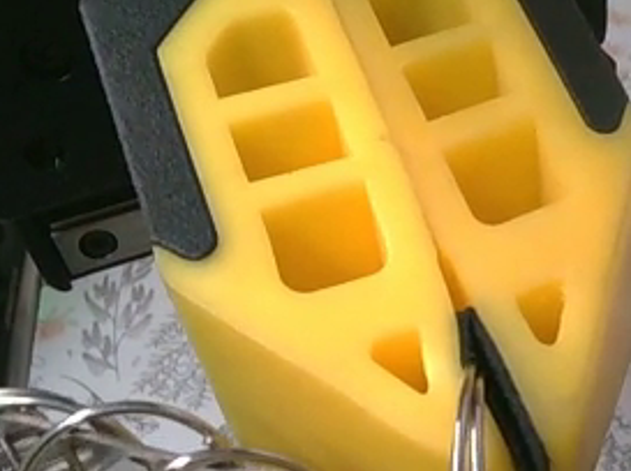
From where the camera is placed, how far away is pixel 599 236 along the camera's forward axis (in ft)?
0.28

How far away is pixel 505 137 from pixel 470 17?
0.02m

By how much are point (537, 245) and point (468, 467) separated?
0.02 metres

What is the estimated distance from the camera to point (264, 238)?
0.287ft

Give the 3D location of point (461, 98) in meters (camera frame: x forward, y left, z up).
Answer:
(0.099, -0.016, 0.015)

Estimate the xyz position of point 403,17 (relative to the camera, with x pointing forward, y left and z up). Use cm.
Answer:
(10.5, -1.0, 2.5)

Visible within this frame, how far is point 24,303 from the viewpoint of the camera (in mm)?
506

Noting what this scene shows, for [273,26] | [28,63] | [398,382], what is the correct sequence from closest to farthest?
[398,382], [273,26], [28,63]

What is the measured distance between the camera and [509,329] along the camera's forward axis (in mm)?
80

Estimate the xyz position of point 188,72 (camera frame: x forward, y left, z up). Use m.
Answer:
(0.098, 0.013, 0.017)

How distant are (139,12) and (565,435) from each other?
0.06 m

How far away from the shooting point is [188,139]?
94 millimetres

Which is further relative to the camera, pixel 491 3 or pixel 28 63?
pixel 28 63

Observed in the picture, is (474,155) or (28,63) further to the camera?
(28,63)

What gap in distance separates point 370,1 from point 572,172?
1.24 inches

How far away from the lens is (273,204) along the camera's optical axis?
8.9cm

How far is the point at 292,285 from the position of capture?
9.2 centimetres

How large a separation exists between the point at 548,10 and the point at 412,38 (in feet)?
0.05

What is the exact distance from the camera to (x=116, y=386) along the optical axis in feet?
1.48

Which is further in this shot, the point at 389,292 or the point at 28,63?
the point at 28,63

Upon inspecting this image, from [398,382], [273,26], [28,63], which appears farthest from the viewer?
[28,63]

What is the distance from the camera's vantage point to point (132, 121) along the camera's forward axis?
0.10 m
